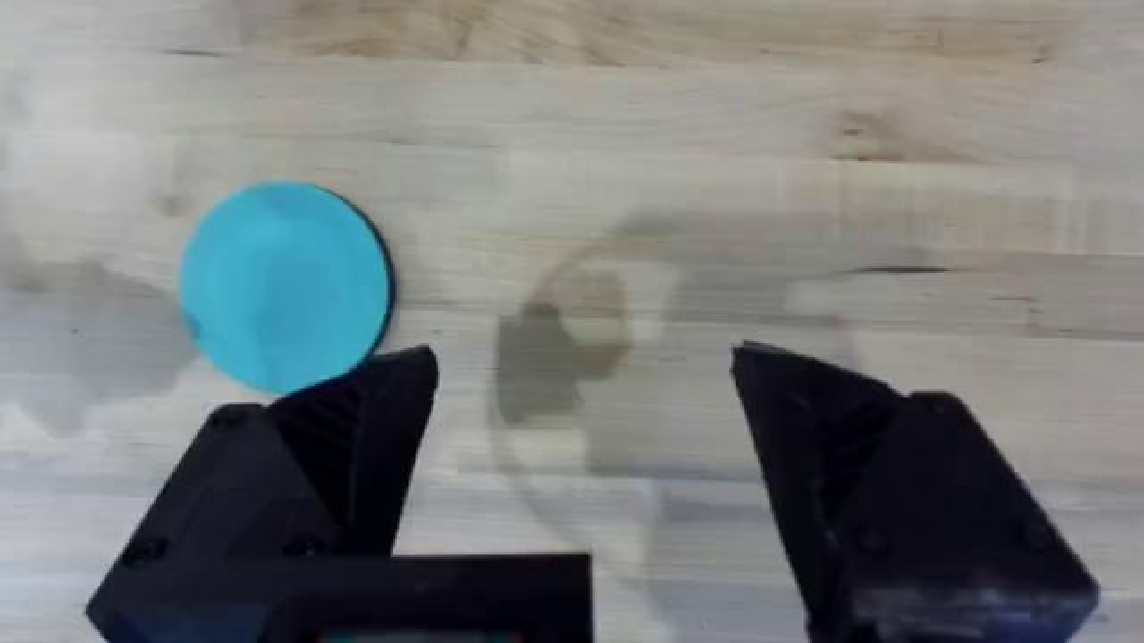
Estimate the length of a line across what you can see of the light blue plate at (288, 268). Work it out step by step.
True size ≈ 11.7 cm
Edges: (188, 319), (385, 248)
Size in the image = √((385 - 188)² + (319 - 248)²) = 209 px
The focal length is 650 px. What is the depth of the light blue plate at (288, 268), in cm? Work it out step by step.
Distance from the camera = focal length × true size / size in the image = 650 × 11.7 / 209 = 36.4 cm
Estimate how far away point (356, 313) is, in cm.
35.8
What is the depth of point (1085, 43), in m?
0.35
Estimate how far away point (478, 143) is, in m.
0.36
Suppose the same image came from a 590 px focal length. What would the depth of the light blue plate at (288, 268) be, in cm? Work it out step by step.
Distance from the camera = focal length × true size / size in the image = 590 × 11.7 / 209 = 33.0 cm
